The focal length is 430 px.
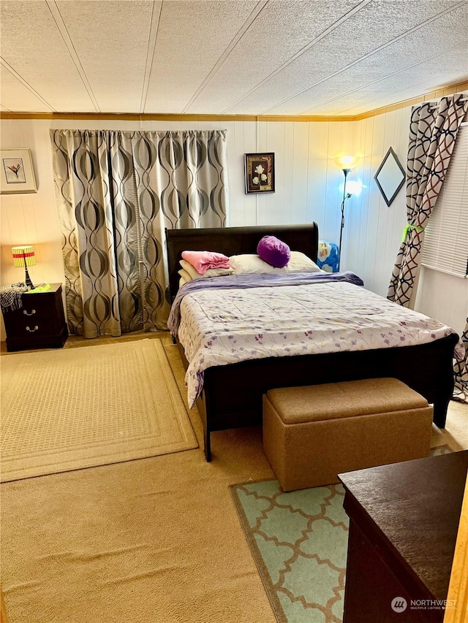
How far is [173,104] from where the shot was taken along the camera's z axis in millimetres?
3885

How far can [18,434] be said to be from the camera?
284cm

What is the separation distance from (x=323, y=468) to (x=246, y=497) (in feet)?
1.41

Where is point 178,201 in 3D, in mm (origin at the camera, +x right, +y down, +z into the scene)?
(-599, -1175, 4613)

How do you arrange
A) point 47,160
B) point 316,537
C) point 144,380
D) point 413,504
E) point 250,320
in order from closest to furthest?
point 413,504, point 316,537, point 250,320, point 144,380, point 47,160

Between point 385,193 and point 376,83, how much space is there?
1.36m

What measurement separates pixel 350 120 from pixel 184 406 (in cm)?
376

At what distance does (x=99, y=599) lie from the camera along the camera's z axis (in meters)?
1.68

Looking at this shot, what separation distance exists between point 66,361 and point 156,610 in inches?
108

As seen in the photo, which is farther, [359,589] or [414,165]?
[414,165]

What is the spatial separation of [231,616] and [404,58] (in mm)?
3032

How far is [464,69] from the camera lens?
293cm

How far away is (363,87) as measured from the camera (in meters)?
3.38

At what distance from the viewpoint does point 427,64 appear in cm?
277

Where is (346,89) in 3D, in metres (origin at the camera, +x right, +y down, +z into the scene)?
(0.90, -1.78, 3.45)

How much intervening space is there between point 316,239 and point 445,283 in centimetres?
155

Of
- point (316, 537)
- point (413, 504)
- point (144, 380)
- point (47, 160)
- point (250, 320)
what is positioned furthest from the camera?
point (47, 160)

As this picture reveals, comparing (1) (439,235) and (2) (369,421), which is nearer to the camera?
(2) (369,421)

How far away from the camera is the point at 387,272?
4504 mm

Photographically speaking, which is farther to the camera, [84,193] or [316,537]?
[84,193]

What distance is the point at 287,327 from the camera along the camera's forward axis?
8.79ft

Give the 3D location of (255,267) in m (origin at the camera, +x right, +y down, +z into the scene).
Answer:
(0.22, -0.44, 4.31)

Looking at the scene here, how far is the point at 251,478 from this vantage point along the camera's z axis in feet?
7.81
